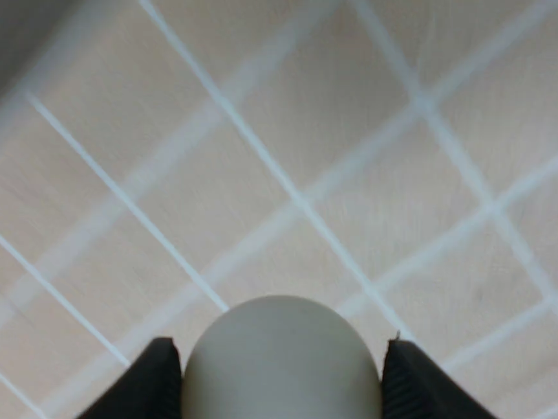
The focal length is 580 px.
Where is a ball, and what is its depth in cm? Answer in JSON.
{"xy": [282, 391], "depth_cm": 9.9}
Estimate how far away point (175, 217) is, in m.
0.194
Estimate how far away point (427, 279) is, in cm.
19.6
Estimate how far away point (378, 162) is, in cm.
17.8
